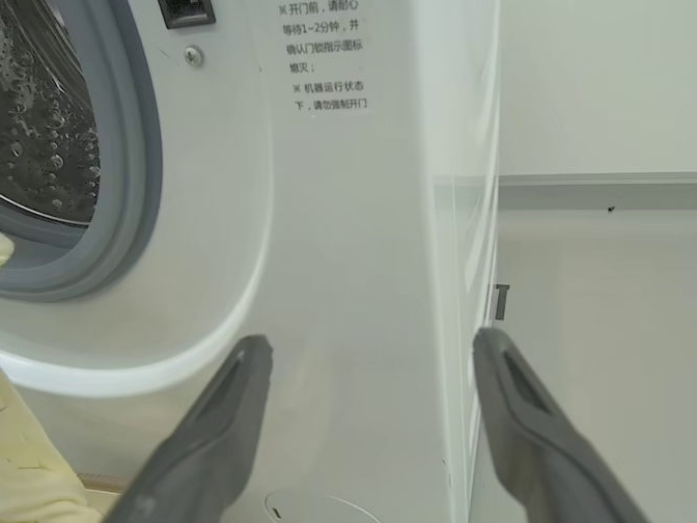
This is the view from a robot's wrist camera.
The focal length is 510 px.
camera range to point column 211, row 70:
217 mm.
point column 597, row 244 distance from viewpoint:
795 mm.
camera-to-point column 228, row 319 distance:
301 mm.
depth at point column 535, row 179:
836 mm.
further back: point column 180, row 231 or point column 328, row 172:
Point column 180, row 231.
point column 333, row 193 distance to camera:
216 mm.
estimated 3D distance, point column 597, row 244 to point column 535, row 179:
144 mm.
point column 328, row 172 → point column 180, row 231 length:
111 mm.
